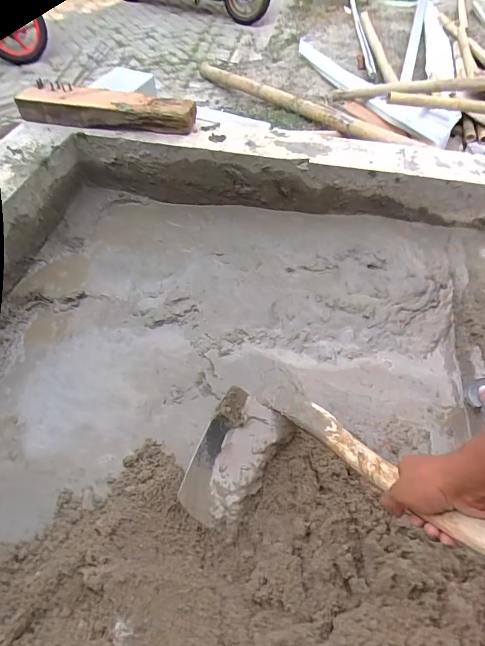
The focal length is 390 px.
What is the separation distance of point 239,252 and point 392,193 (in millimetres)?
430

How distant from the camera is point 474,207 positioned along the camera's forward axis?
1012mm

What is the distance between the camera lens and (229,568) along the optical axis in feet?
2.042

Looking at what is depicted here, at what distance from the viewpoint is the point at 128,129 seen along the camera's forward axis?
1080mm

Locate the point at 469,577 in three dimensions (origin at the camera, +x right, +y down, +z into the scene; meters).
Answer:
(0.329, 0.369, 0.562)

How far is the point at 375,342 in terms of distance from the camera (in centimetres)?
88.0

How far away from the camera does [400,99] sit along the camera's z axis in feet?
6.590

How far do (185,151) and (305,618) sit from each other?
1.045m

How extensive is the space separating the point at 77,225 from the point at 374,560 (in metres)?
1.074

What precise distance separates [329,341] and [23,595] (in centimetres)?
69.8

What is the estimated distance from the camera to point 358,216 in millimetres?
1065

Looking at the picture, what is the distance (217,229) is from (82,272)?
0.380 metres

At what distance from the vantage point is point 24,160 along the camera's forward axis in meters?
0.991

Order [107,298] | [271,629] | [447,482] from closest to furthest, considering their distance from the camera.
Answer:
[447,482], [271,629], [107,298]

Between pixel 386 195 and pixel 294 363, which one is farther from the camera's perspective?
pixel 386 195

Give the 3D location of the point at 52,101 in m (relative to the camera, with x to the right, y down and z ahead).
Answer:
(-0.515, -0.600, 1.053)

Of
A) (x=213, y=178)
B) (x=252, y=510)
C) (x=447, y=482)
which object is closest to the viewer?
(x=447, y=482)

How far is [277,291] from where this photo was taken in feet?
3.127

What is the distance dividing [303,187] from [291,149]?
105 mm

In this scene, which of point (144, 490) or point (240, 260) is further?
point (240, 260)

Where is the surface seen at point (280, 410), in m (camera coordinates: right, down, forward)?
(0.067, 0.156, 0.692)

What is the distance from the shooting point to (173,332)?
0.908 metres
